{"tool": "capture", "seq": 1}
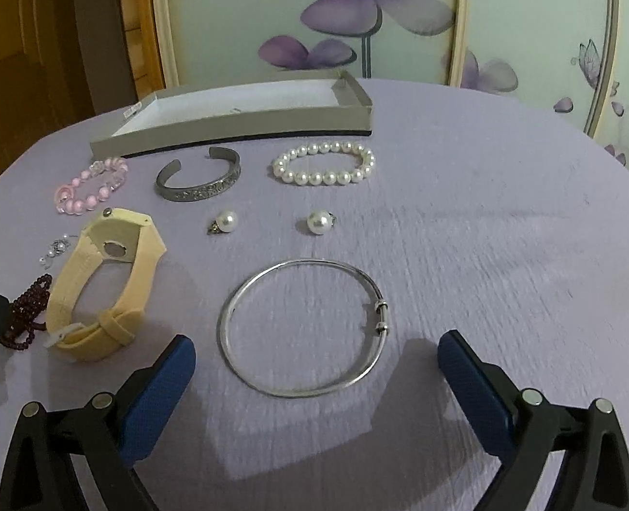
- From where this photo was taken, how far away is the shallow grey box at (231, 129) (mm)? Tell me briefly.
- It's roughly 243 mm from the lens.
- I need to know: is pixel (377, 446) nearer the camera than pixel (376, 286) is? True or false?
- true
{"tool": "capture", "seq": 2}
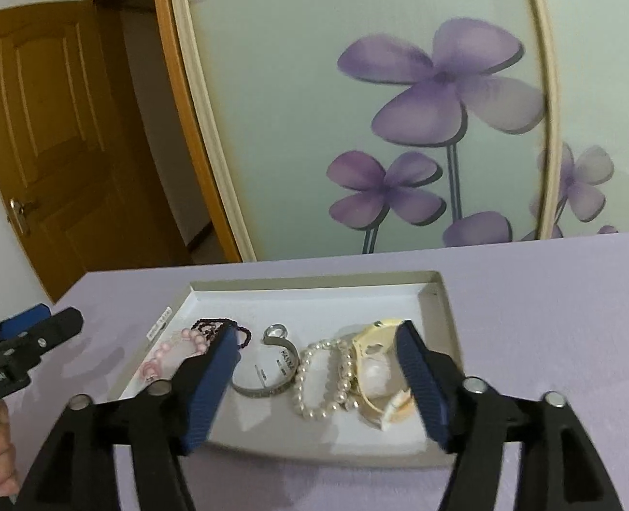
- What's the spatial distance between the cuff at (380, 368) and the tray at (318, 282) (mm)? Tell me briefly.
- Estimated: 120 mm.
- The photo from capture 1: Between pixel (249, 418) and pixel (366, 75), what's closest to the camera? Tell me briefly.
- It looks like pixel (249, 418) is nearer.
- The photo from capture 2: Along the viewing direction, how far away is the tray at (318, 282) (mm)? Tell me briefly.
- It's 320 mm away.
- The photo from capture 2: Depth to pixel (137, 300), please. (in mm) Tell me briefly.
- Approximately 400 mm.
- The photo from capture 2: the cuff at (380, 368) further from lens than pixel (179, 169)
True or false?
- false
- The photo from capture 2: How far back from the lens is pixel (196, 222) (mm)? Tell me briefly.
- The camera is 2235 mm from pixel (196, 222).
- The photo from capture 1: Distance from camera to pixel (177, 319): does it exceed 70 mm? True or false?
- true
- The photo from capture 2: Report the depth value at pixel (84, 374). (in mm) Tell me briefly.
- That's 274 mm.
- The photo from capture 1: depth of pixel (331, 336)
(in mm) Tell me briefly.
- Maybe 119 mm.
